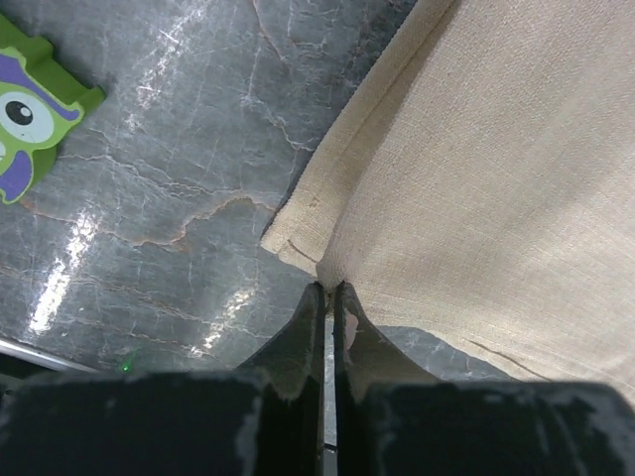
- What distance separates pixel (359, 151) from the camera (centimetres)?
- 17.4 cm.
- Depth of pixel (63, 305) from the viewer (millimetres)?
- 218 mm.
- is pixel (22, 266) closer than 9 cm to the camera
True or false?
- False.
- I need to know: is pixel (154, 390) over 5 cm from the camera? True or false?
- False.
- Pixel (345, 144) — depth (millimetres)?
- 172 mm.
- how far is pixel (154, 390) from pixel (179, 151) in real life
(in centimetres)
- 15.4 cm.
